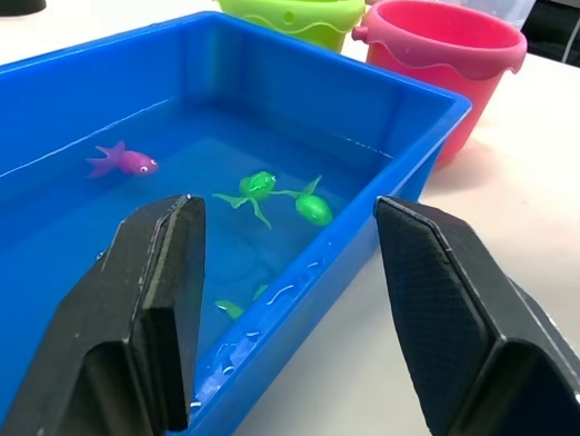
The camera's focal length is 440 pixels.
What's the spatial distance between the spot at (258, 192) and the pink fish @ (123, 161)? Roughly is fine. Answer: Around 3 inches.
Camera distance of the pink fish @ (123, 161)? Roughly is fine. Answer: Around 10 inches.
Would you say the spot at (307, 160) lies more than 20 inches from where the camera is? True or false? Answer: False.
How far back from the lens is the spot at (258, 192)? Roughly is fine. Answer: Around 10 inches.
The spot at (325, 264): less than 12 inches from camera? True or false? Answer: True.
